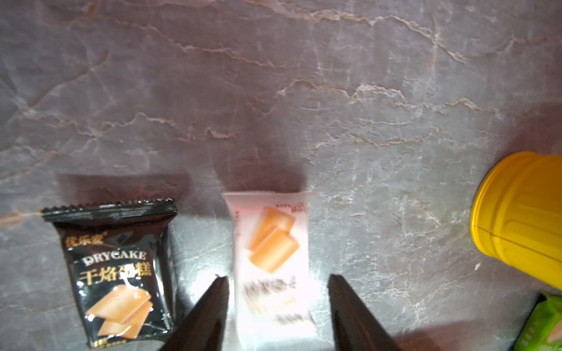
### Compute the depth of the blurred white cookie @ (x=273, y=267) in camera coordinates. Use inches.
around 4.6 inches

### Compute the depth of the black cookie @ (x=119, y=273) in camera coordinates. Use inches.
around 3.9 inches

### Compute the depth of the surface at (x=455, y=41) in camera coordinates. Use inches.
around 5.4 inches

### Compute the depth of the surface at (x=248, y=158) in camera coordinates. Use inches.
around 4.7 inches

